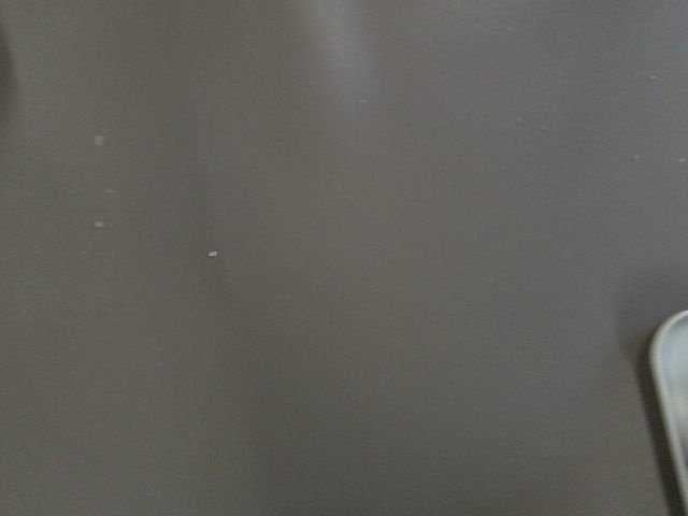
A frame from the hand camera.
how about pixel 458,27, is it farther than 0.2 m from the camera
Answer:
Yes
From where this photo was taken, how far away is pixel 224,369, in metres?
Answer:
0.349
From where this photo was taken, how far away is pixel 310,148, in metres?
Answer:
0.355
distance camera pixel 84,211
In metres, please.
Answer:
0.356
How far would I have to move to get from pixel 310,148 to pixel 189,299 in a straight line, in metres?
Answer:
0.136
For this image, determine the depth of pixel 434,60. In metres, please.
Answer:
0.356
